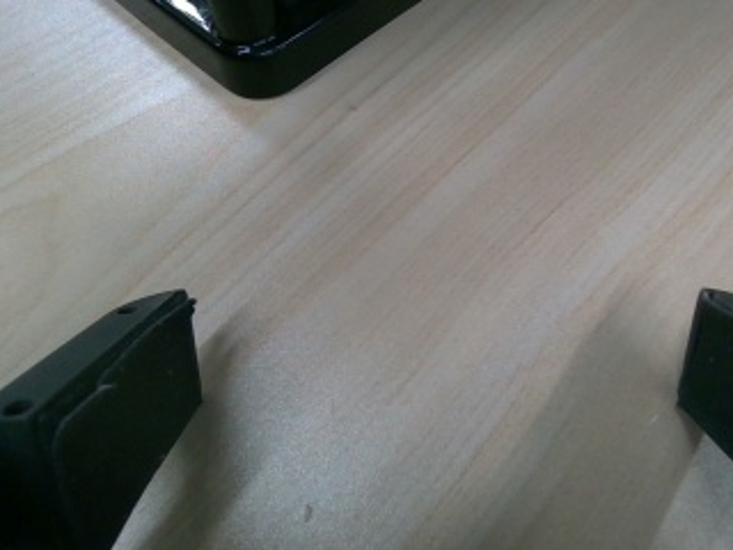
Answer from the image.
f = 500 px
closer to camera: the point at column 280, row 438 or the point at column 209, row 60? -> The point at column 280, row 438.
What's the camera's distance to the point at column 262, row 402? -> 3.8 inches.
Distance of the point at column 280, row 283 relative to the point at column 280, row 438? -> 1.3 inches.
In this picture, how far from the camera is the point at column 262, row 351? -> 4.0 inches.
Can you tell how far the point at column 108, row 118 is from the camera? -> 5.2 inches.
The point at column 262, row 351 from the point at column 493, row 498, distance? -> 2.1 inches.
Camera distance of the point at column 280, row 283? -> 4.3 inches.
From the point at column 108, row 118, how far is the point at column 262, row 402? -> 3.4 inches.
